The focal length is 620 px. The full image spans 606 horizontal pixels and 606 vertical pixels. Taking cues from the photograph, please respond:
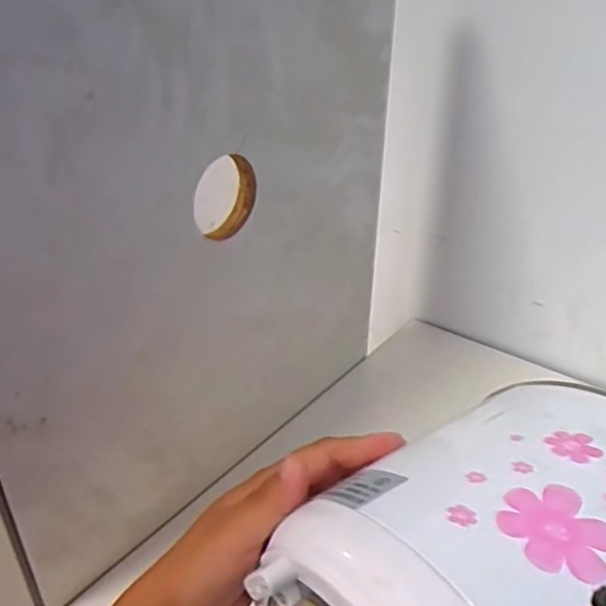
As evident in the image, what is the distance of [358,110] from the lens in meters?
0.51

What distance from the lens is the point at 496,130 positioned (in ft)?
2.02

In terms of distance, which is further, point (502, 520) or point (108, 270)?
point (108, 270)

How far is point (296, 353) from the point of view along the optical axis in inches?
22.29

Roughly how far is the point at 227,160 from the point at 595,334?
418 mm

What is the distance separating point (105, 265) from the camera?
0.36m

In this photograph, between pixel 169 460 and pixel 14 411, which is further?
pixel 169 460

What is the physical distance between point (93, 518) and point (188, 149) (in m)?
0.27

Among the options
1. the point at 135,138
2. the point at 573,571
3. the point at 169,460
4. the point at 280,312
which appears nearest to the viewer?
the point at 573,571

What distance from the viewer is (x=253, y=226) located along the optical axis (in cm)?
46.1

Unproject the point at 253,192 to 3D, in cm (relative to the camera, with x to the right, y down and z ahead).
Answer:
(-3.6, -8.1, 45.2)

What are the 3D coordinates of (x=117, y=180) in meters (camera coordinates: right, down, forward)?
(-0.105, -0.070, 0.347)

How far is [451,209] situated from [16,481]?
491 millimetres

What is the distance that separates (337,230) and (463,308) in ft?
0.70

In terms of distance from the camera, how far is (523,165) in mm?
622

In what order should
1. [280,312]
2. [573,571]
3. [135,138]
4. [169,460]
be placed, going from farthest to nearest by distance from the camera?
[280,312] → [169,460] → [135,138] → [573,571]

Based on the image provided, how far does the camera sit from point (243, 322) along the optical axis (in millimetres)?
492

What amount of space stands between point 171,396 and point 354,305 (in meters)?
0.23

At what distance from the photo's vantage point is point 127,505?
0.46 m

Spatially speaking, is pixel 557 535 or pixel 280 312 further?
pixel 280 312

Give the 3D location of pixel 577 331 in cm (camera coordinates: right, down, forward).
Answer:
(27.6, 2.8, 63.8)

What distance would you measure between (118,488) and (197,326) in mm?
131

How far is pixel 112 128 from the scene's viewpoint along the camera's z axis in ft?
1.08
